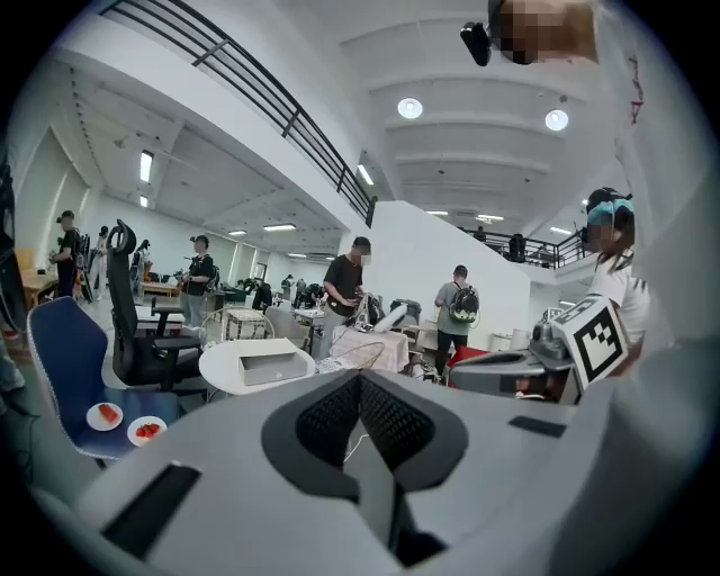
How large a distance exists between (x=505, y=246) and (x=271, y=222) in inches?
293.20

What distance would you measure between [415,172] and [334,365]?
23.710 feet

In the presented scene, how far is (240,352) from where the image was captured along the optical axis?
525mm

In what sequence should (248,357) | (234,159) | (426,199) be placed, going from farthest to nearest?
1. (426,199)
2. (234,159)
3. (248,357)

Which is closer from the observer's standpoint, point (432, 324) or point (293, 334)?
point (293, 334)

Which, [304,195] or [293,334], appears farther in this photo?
[304,195]

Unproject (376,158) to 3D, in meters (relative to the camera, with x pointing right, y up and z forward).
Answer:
(0.507, 3.764, 4.230)

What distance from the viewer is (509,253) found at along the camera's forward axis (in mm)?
4604

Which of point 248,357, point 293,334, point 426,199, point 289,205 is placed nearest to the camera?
point 248,357

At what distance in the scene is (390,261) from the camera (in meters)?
4.13

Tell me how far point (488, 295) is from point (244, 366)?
432.5 centimetres

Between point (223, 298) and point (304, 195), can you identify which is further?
point (223, 298)

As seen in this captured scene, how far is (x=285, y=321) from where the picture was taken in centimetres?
139.9

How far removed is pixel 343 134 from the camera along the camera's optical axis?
10.277 feet

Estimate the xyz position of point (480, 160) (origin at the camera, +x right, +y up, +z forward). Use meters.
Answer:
(4.104, 4.281, 4.179)

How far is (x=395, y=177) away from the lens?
5700 mm

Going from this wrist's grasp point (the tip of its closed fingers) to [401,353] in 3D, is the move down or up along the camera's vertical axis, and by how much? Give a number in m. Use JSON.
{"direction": "down", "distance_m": 0.661}

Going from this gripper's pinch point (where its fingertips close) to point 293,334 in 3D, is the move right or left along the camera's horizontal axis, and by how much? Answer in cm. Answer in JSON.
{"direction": "left", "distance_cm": 60.1}

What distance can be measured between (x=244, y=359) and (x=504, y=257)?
7.03 m

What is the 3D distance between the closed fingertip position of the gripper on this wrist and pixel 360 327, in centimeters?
170.7

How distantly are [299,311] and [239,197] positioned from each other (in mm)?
2908

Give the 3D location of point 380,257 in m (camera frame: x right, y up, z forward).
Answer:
(0.557, 0.769, 4.247)

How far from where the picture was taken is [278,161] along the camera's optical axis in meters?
1.72

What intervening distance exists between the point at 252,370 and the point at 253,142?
224.8 cm

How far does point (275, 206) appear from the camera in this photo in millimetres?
3391

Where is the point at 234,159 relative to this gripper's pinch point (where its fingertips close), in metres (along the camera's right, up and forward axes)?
(-1.869, 1.977, 1.729)

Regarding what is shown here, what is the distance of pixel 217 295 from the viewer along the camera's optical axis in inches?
132.70
